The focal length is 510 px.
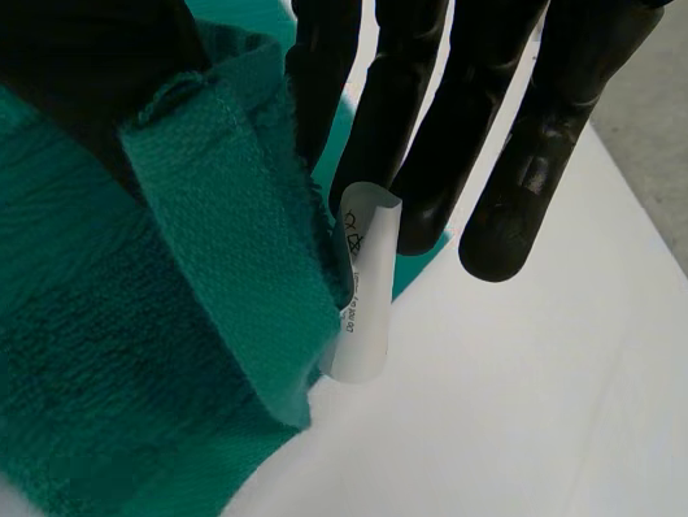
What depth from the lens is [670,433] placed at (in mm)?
406

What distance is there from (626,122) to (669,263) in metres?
0.167

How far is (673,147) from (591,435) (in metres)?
0.392

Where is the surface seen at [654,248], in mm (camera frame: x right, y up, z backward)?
(347, 11, -574)

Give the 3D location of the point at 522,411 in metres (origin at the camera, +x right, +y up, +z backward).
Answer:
(0.099, -0.085, -0.284)

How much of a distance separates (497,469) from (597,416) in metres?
0.124

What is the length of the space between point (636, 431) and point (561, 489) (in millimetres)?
124

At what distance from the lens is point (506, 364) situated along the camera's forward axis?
29.0 centimetres

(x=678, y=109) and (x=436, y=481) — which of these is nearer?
(x=436, y=481)

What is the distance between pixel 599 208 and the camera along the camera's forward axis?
1.703ft

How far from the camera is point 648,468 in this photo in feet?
1.175

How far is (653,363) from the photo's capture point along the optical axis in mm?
438

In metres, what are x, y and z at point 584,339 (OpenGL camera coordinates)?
(0.172, -0.058, -0.367)

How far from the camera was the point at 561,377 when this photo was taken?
0.324 m

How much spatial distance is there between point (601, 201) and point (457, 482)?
1.318 feet

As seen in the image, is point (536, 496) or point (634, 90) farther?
point (634, 90)

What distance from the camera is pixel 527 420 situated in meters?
0.283

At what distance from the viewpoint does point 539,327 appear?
1.084ft

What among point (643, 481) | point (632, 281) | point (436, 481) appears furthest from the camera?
point (632, 281)

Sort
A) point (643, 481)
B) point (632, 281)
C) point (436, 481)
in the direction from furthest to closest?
point (632, 281) → point (643, 481) → point (436, 481)

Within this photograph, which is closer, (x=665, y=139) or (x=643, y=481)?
(x=643, y=481)

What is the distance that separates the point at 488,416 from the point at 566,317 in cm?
13.5

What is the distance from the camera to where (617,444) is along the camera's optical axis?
34.0 cm
